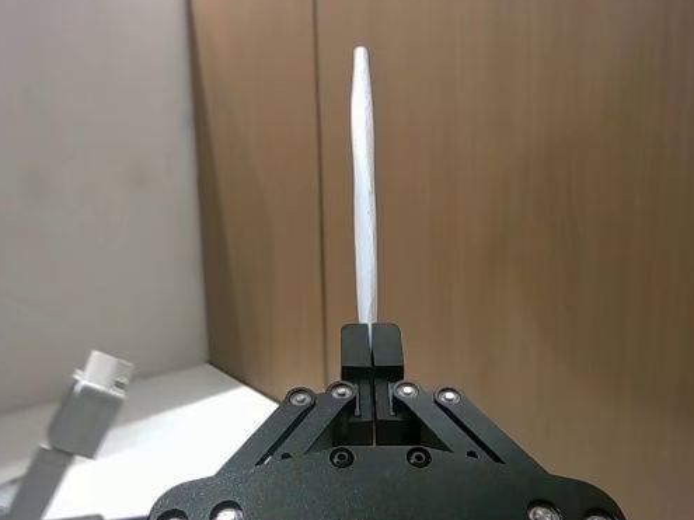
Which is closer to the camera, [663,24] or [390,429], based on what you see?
[390,429]

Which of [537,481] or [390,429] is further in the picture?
[390,429]

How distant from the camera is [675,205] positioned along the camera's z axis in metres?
0.381

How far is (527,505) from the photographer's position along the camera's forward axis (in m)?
0.110

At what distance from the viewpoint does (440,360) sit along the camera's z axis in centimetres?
56.6

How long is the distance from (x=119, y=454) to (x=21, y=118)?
1.555 ft

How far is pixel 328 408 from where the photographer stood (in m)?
0.148

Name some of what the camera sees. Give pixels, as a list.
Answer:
- straw (362, 192)

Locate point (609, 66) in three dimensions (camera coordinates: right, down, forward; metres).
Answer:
(0.188, -0.139, 0.397)

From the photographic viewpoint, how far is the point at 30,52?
2.416 ft

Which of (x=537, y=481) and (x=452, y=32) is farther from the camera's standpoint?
(x=452, y=32)

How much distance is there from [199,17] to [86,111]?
0.228m

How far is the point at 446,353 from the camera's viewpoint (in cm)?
55.8

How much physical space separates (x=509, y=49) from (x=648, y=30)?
0.108 meters

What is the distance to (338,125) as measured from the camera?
0.629m

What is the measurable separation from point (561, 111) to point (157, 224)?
2.193ft

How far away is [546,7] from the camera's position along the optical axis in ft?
1.395

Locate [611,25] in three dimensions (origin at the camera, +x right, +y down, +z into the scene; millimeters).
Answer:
(188, -166, 391)
